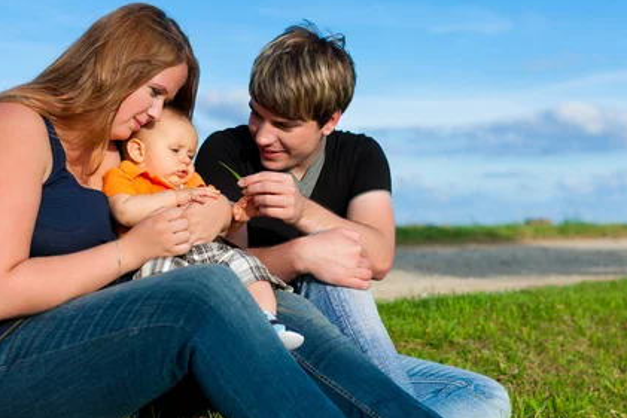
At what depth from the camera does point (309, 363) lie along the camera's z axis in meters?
3.31

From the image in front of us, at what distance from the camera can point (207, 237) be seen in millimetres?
3621

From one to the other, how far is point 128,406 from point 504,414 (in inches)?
85.6

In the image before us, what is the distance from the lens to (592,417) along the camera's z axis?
5.12 metres

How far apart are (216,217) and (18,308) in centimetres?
99

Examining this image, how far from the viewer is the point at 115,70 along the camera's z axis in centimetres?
331

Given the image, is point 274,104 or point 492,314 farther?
point 492,314

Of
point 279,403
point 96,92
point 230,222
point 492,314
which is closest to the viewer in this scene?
point 279,403

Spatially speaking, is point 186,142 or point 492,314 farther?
point 492,314

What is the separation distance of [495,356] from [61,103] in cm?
384

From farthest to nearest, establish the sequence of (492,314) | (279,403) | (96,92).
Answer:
(492,314), (96,92), (279,403)

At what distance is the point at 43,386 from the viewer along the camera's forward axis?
9.59ft

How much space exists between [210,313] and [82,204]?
79cm

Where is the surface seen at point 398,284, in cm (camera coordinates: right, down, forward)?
(96, 86, 1031)

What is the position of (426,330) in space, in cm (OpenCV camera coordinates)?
(80, 86, 640)

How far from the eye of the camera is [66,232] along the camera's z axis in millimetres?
3143

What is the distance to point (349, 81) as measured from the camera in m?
4.22

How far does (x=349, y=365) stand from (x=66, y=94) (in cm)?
142

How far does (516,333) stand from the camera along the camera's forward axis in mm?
6782

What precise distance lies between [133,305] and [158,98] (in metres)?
1.02

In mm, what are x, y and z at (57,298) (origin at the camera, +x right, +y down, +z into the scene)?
(-840, 293, 2935)

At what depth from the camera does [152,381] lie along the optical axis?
2877 millimetres

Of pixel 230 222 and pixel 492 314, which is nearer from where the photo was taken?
pixel 230 222
